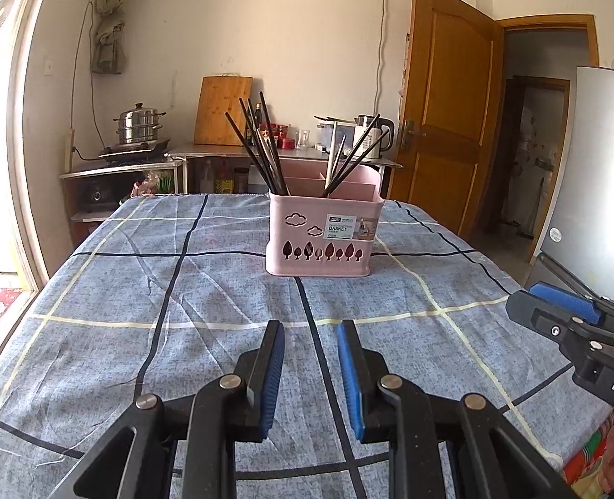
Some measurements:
(1) Please tell me whether the surface at (455, 195) or the surface at (257, 66) is farther from the camera.
Solution: The surface at (455, 195)
(2) Please tell me whether the surface at (390, 409) or the surface at (517, 392) is farther from the camera.
Solution: The surface at (517, 392)
(3) Please tell me whether the surface at (349, 106) or the surface at (491, 329) is farther from the camera.
Solution: The surface at (349, 106)
(4) Give me the depth of the surface at (140, 73). Use cm.
Solution: 127 cm
(5) how far is the surface at (517, 392) from the surface at (349, 106) in real life
Use cm.
Solution: 181 cm
(6) Distance between the surface at (257, 66) and the surface at (491, 329) please
Use cm.
Solution: 177 cm
(7) distance the surface at (455, 195) and the surface at (140, 73)
Use cm.
Solution: 224 cm
